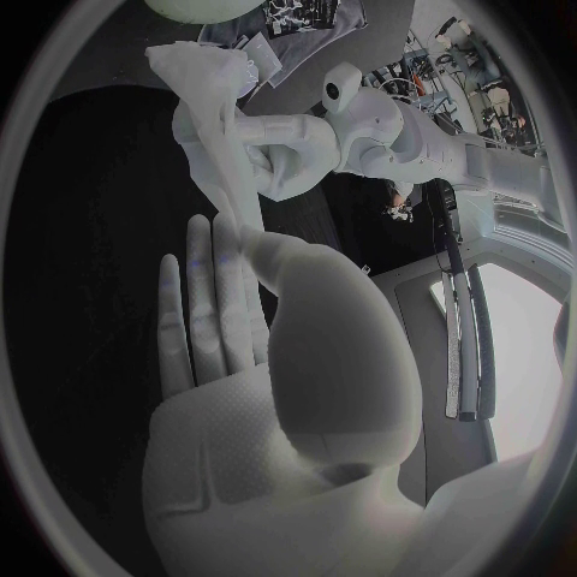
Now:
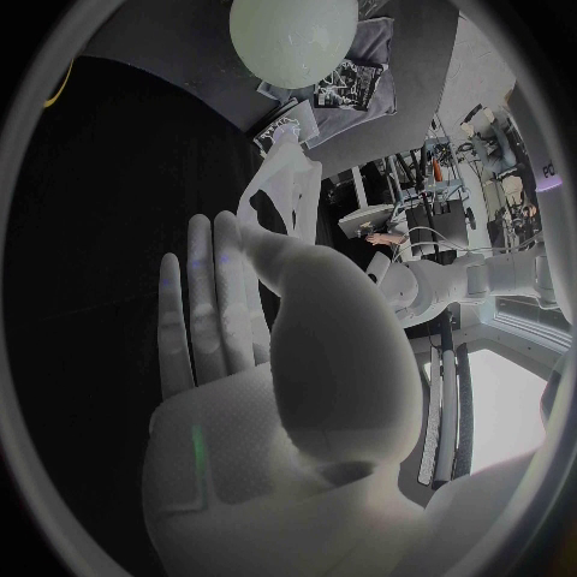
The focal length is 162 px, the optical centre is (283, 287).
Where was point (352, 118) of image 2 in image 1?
[318, 40]
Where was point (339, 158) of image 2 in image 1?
[311, 88]
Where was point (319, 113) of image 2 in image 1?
[277, 44]
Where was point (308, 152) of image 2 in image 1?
[274, 91]
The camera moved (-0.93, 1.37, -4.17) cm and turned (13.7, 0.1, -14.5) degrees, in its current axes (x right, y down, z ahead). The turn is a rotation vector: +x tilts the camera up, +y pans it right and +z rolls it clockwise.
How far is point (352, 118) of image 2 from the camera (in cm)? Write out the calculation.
In image 1: (318, 40)
Lens distortion: too large to triangulate
Depth by eye: about 35.9 cm
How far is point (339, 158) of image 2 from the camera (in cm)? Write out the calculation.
In image 1: (311, 88)
Lens distortion: too large to triangulate
Depth by eye: about 55.4 cm
